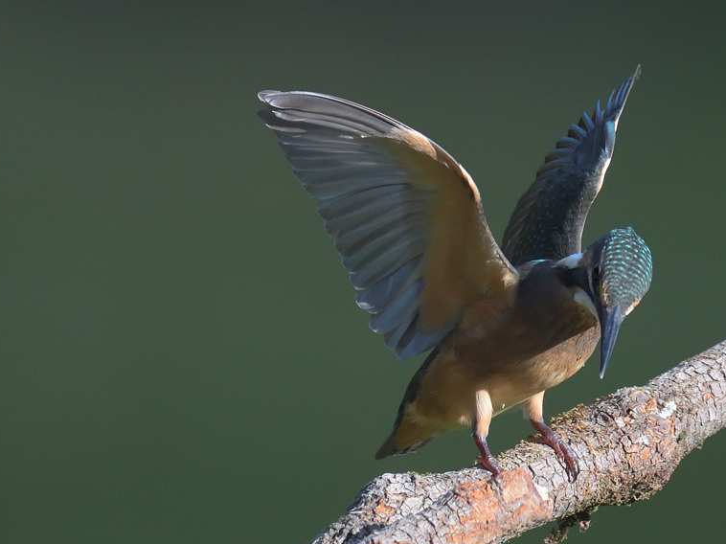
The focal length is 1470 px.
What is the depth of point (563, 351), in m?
0.502
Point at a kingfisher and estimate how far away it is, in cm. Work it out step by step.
Pixel: (465, 267)
Endpoints: (267, 90), (600, 375)
Apparent span = √((600 − 267)² + (375 − 90)²) = 438 px
Physical span ≈ 15.0 cm
Depth = focal length × physical span / apparent span = 1470 × 15.0 / 438 = 50.3 cm
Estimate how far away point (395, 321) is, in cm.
52.3
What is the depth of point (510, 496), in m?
0.439
